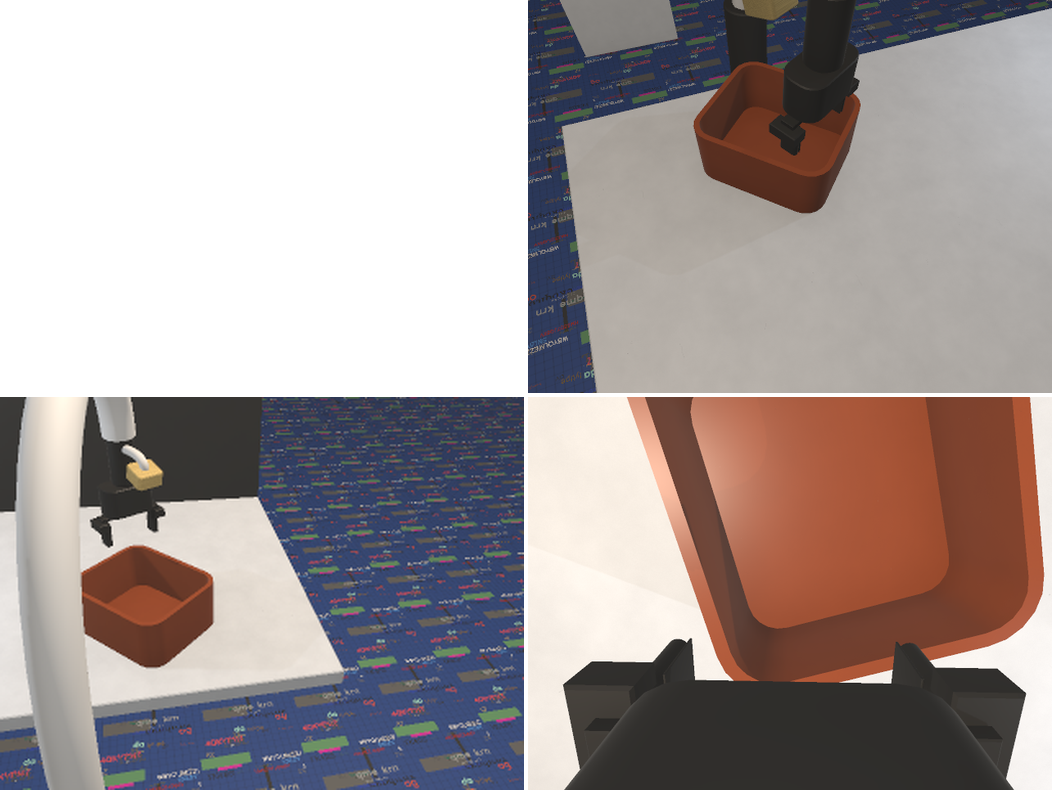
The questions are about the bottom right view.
Question: farther from camera: the surface at column 765, row 675 than the bin @ column 849, row 525? (yes/no)
Answer: No.

Question: what depth is the surface at column 932, row 503 at
Answer: 0.242 meters.

Question: please estimate depth for the surface at column 706, row 426
Answer: 0.229 meters.

Question: the surface at column 945, row 655 vs the surface at column 814, row 418, which is further away
Answer: The surface at column 814, row 418.

Question: What is the Euclidean distance between the bin @ column 849, row 525 and the surface at column 932, row 503?
Answer: 0.062 meters.

Question: How far away from the viewer does the surface at column 809, row 677 sit?
Answer: 0.181 meters.

